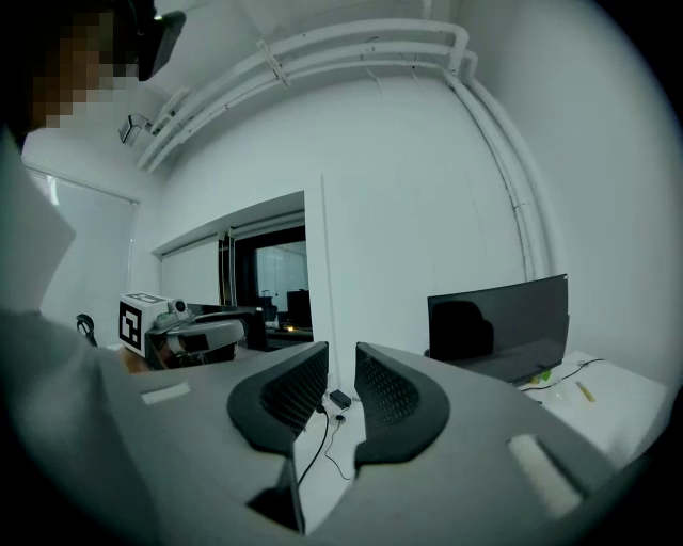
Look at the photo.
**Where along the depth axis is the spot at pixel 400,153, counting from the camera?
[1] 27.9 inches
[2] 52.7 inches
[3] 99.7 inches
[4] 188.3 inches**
1

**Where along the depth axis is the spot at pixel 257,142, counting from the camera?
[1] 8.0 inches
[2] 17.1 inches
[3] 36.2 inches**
3

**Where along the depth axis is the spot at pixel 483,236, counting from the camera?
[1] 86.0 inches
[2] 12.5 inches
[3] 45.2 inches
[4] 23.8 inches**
4

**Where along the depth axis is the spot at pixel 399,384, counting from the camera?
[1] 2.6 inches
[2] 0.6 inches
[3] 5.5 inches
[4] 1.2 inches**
1

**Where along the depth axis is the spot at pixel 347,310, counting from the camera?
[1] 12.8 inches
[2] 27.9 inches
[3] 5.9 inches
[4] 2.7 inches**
2

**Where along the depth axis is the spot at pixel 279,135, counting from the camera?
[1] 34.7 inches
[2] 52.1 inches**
1

